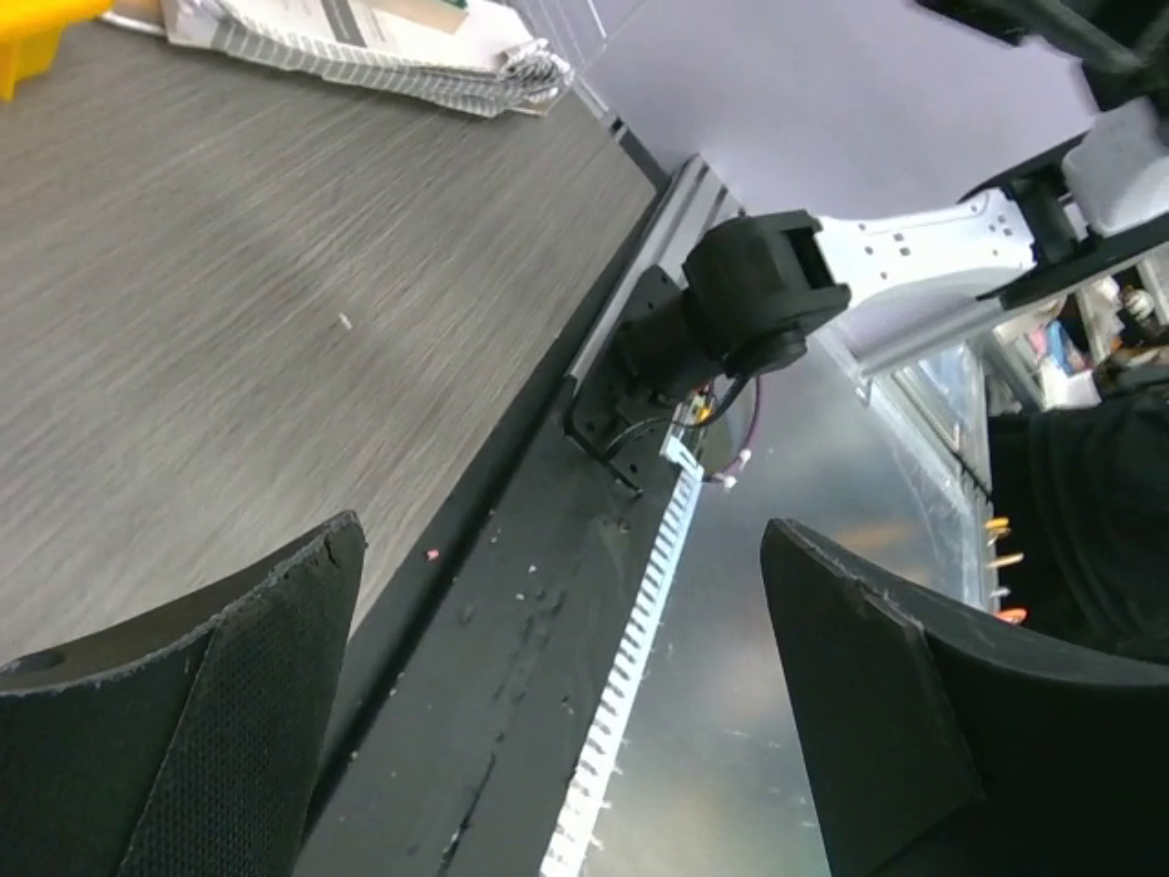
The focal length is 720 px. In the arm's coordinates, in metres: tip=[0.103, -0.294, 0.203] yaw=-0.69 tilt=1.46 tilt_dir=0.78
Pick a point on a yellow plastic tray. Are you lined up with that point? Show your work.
Yellow plastic tray: pixel (33, 44)
Spot straight below the gripper: (253, 688)
Offset right in the image ≈ -0.147 m
Offset up in the image ≈ 0.219 m
Image right, in the arm's axes = (cos(yaw), sin(yaw)) = (cos(-0.69), sin(-0.69)) = (0.771, -0.637)
Image up, in the arm's axes = (-sin(yaw), cos(yaw)) = (0.637, 0.771)
Move = offset right × image right + offset up × image up = -0.147 × (0.771, -0.637) + 0.219 × (0.637, 0.771) = (0.026, 0.262) m
Goal = tip + move = (0.103, -0.294) + (0.026, 0.262) = (0.129, -0.032) m
Distance to move = √(0.026² + 0.262²) = 0.263 m
Lined up (within 0.02 m)? 0.263 ≥ 0.02, so no
